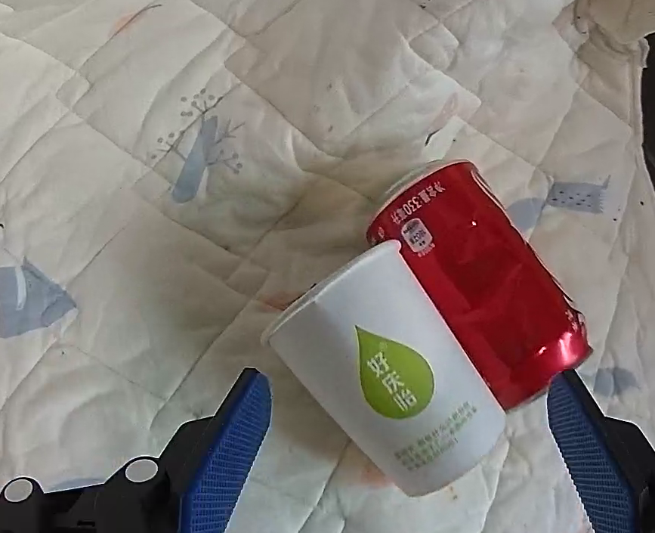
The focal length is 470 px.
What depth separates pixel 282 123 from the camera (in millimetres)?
218

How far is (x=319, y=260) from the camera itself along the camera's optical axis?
0.775 ft

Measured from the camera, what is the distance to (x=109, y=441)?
0.556 ft

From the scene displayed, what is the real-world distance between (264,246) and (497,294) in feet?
0.38

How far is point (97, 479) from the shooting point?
0.16 m

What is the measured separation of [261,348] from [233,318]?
19 millimetres

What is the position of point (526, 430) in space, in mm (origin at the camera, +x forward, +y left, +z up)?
(212, -99, -85)

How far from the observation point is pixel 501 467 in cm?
20.0

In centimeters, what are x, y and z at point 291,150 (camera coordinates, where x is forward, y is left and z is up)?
(22.2, 1.8, 5.6)

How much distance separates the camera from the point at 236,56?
217 millimetres

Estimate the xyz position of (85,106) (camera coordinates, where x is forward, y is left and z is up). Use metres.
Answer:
(0.216, 0.133, 0.082)

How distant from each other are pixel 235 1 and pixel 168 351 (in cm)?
17.2

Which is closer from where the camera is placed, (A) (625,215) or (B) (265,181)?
(B) (265,181)

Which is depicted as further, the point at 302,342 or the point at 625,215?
the point at 625,215

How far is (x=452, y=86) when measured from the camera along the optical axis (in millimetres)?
207

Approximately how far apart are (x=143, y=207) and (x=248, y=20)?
0.353ft

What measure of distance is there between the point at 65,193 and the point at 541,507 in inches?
11.26

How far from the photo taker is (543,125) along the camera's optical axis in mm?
256

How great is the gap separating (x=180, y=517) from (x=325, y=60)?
0.19 metres

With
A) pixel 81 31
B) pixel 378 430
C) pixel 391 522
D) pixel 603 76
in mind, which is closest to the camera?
pixel 378 430

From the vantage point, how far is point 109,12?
20.1 centimetres

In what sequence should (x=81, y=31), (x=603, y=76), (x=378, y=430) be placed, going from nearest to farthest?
(x=378, y=430) → (x=81, y=31) → (x=603, y=76)

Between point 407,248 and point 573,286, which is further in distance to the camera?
point 573,286
